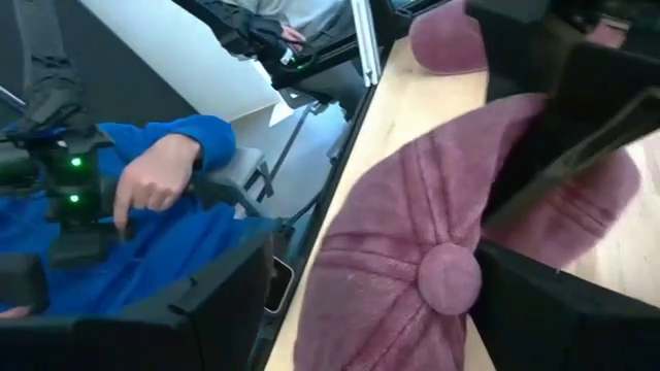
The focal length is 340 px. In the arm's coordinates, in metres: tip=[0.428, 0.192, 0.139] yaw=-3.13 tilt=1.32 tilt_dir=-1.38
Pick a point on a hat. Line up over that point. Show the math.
Hat: pixel (395, 279)
Where the gripper would land: below the picture
Error right in the picture ≈ 0.010 m
Error up in the picture ≈ -0.022 m, after correcting for the viewing angle (in raw pixels, the point is above the landing spot)
Picture right, in the arm's axes = (cos(yaw), sin(yaw)) = (cos(-3.13), sin(-3.13)) = (-1.000, -0.012)
Picture up, in the arm's axes = (-sin(yaw), cos(yaw)) = (0.012, -1.000)
Move = error right × picture right + error up × picture up = 0.010 × (-1.000, -0.012) + (-0.022) × (0.012, -1.000) = (-0.010, 0.022) m
Goal = tip + move = (0.428, 0.192) + (-0.010, 0.022) = (0.418, 0.214) m
Distance to move = √((-0.010)² + 0.022²) = 0.024 m
Lined up already (within 0.02 m)? 0.024 ≥ 0.02, so no
